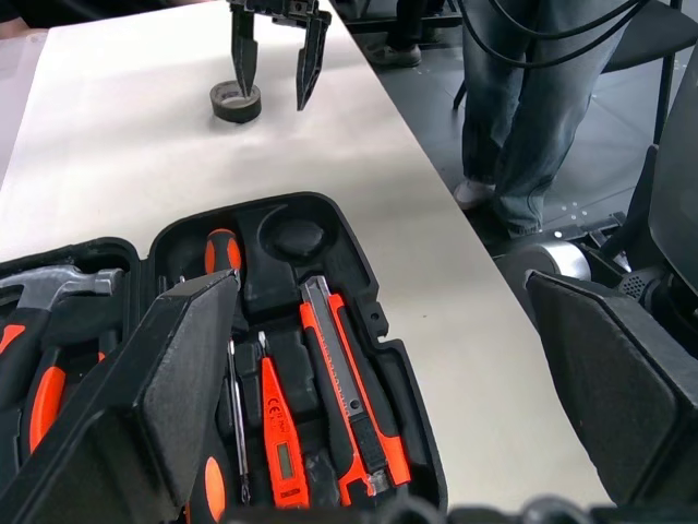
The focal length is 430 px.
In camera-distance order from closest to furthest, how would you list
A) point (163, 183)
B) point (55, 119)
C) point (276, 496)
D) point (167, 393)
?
1. point (167, 393)
2. point (276, 496)
3. point (163, 183)
4. point (55, 119)

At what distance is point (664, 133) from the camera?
295 mm

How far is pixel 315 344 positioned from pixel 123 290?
0.133 m

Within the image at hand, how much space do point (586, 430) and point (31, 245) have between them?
1.284ft

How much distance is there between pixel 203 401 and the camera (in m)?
0.078

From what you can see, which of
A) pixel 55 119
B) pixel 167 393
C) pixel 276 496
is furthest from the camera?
pixel 55 119

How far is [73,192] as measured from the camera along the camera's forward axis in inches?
14.41

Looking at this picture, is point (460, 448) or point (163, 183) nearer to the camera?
point (460, 448)

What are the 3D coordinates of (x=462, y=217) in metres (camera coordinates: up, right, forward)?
(0.035, 0.086, 0.341)

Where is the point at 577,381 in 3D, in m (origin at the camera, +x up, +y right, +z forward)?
(-0.023, 0.043, 0.083)

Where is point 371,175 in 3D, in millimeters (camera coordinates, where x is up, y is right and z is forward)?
(75, 15, 372)

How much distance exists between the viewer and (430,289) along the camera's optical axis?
300 millimetres

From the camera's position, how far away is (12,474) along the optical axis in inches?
8.44

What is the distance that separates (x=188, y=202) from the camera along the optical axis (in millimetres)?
351

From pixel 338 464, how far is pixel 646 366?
0.183 meters

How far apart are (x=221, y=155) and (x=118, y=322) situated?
7.26 inches

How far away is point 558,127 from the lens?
1028 mm

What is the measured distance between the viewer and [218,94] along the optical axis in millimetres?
429

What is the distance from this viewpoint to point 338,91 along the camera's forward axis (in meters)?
0.448

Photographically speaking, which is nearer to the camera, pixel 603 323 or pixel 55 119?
pixel 603 323

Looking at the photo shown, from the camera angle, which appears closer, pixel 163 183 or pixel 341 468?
pixel 341 468

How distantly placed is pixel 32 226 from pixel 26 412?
18.0cm

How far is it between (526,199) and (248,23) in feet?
3.511
